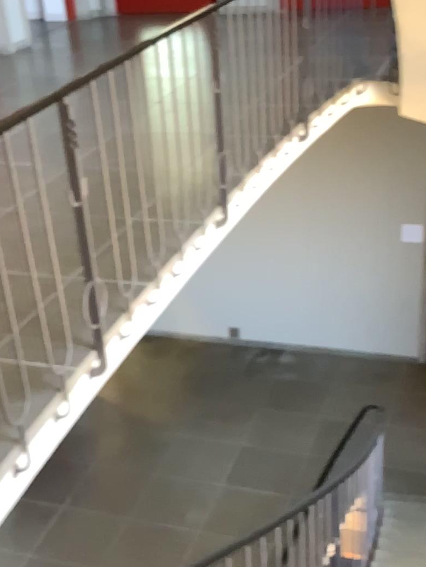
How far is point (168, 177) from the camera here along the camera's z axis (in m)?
3.67

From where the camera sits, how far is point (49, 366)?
10.2 feet

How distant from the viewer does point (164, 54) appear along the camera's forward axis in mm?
3535

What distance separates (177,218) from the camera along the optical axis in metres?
3.99

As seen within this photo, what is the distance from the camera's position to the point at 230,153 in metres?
4.25

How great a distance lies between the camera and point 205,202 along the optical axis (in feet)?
13.6

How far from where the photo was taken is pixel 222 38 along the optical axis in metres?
4.13

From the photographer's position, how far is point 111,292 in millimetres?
3599

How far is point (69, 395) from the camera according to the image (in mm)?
2985
